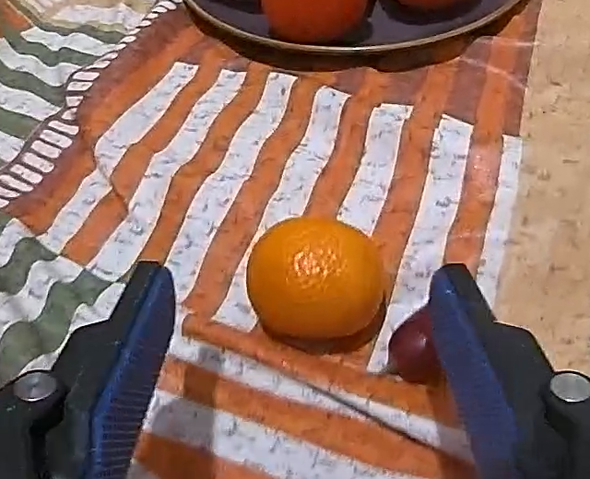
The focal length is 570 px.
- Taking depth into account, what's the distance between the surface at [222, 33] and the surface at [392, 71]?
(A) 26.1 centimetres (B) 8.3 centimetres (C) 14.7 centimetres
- B
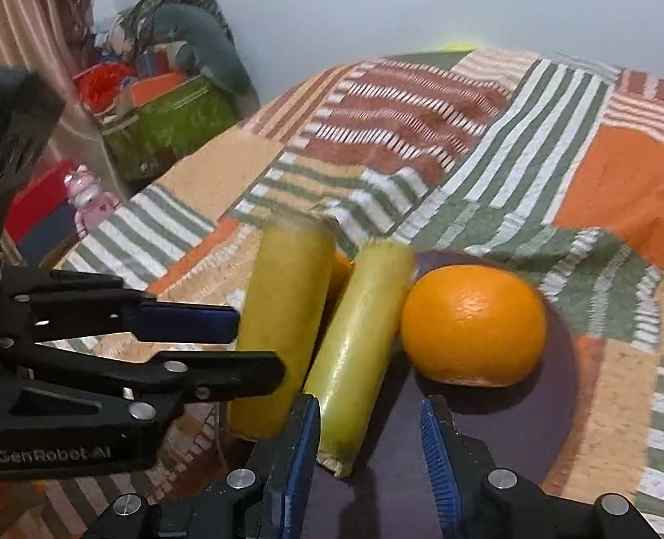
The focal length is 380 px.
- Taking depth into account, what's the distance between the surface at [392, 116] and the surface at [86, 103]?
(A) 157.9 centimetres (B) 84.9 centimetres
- A
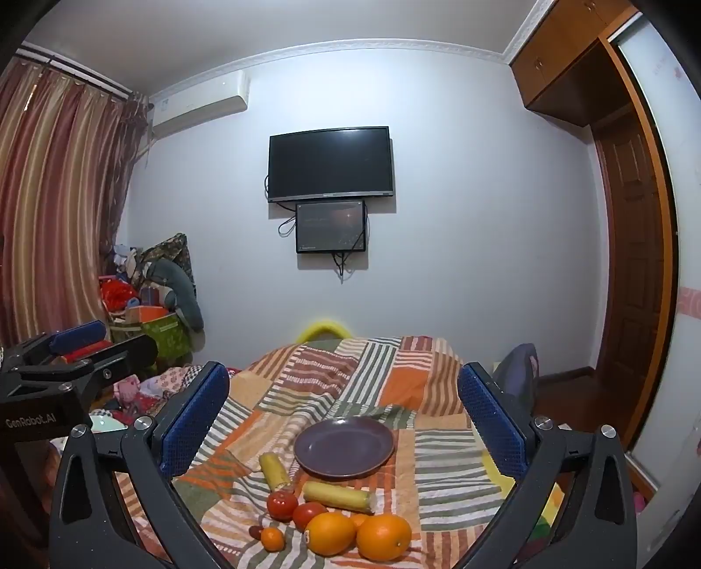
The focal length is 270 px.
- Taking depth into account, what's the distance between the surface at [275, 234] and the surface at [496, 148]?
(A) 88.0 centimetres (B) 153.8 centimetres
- B
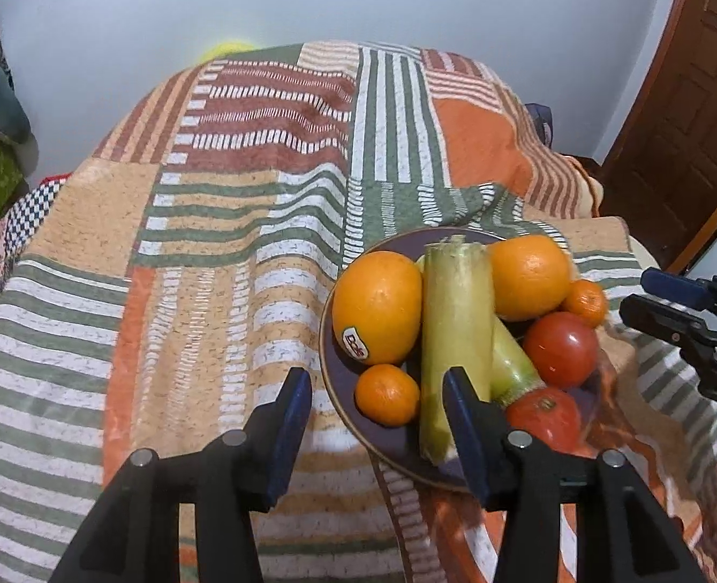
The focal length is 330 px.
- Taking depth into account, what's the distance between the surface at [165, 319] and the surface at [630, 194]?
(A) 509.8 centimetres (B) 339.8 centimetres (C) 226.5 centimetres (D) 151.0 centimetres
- C
